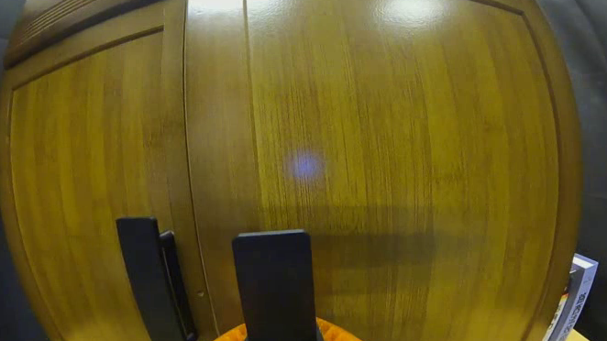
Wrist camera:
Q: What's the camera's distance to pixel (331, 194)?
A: around 0.167 metres
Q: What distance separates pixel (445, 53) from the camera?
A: around 0.162 metres
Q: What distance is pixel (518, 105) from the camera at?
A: around 0.159 metres
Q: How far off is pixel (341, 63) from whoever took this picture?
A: around 0.164 metres
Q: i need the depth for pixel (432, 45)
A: around 0.162 metres
